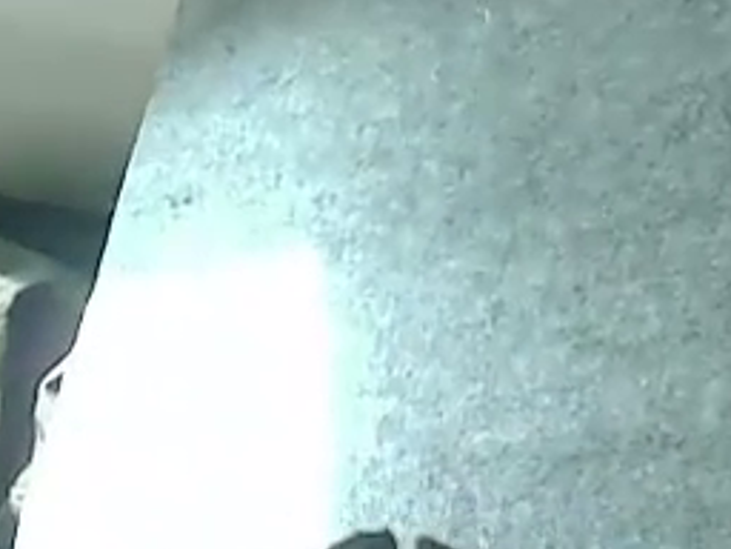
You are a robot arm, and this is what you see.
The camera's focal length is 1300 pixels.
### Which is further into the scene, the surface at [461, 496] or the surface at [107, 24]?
surface at [107, 24]

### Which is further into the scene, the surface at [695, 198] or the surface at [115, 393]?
surface at [115, 393]

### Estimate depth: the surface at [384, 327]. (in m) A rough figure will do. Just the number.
0.41

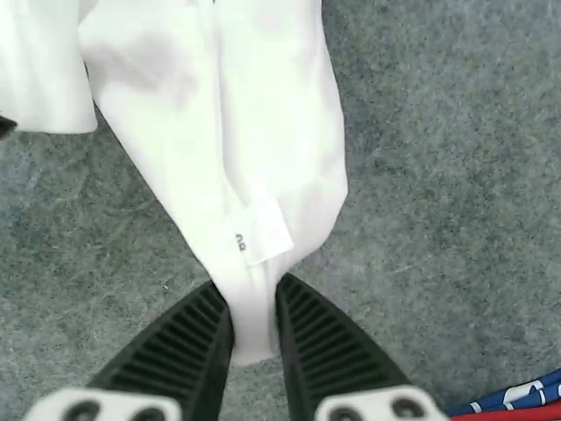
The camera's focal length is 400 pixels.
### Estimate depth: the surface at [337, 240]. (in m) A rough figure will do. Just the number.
0.25

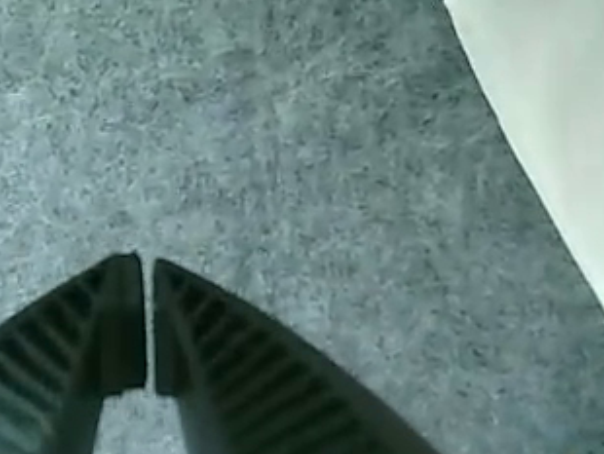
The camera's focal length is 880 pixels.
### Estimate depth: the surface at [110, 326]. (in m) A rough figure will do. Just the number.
0.12

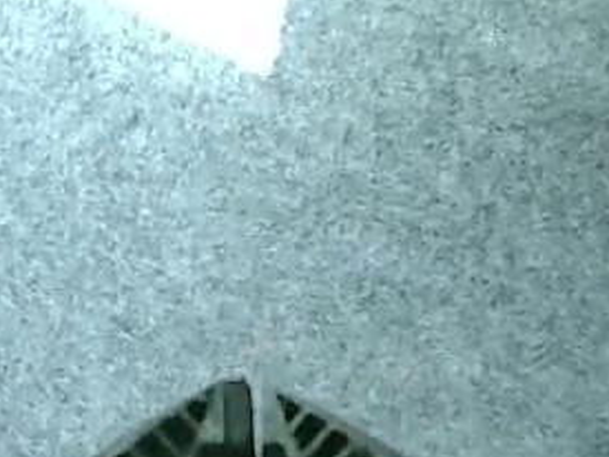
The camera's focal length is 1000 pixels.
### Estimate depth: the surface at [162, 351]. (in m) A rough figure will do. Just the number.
0.29

